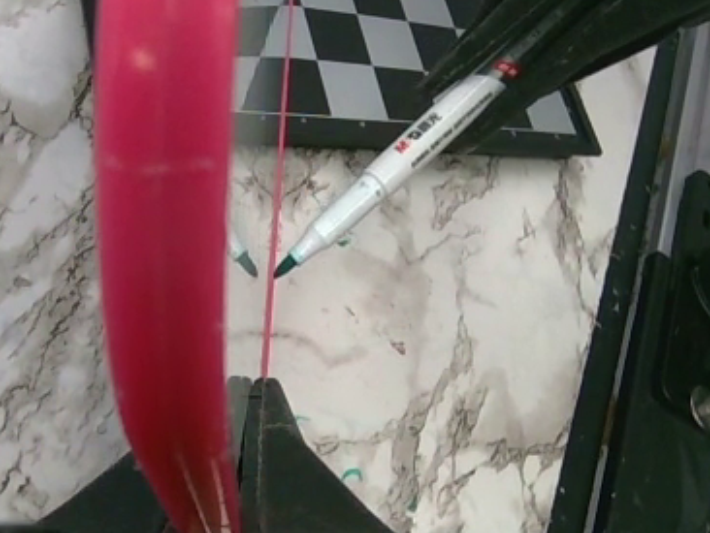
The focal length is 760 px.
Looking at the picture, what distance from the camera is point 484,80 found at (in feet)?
0.685

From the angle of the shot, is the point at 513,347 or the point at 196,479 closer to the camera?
the point at 196,479

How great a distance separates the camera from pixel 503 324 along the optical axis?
42.8cm

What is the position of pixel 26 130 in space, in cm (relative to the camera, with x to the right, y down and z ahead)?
(-15.0, -6.2, 33.3)

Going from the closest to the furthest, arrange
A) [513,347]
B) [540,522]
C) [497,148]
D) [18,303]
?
[18,303], [540,522], [513,347], [497,148]

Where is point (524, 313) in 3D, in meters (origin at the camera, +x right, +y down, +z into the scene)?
(0.094, 0.027, 0.441)

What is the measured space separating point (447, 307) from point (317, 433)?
0.362ft

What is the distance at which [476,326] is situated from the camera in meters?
0.419

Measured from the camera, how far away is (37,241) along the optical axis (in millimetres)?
314

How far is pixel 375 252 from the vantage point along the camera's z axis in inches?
15.93

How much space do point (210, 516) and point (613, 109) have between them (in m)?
0.550

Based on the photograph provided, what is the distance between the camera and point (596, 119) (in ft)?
1.821

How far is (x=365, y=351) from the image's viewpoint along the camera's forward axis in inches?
14.77

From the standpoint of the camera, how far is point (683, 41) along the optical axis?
2.189 feet

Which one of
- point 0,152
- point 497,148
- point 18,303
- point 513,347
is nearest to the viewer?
point 18,303

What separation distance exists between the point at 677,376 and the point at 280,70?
0.962 ft

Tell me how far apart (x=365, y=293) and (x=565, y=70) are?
203 mm

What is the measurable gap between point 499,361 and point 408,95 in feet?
0.510

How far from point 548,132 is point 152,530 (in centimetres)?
44.7

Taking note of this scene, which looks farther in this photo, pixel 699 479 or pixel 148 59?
pixel 699 479

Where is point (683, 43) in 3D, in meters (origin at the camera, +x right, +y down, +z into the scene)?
(0.268, -0.182, 0.665)

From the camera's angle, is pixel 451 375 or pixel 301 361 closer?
pixel 301 361

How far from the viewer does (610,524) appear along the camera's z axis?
0.406m
